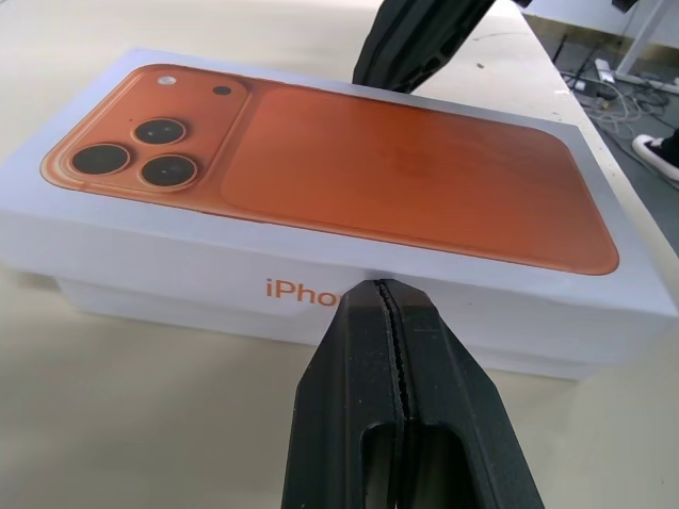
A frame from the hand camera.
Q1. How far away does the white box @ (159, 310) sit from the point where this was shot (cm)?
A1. 12.4 cm

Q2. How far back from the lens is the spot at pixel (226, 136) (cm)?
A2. 12.3 cm

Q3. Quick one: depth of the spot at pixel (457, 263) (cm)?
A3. 9.8 cm

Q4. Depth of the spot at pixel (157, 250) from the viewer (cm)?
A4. 10.0 cm

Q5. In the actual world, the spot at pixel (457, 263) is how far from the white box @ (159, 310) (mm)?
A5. 86 mm

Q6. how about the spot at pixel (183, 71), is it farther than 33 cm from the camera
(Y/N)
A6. N

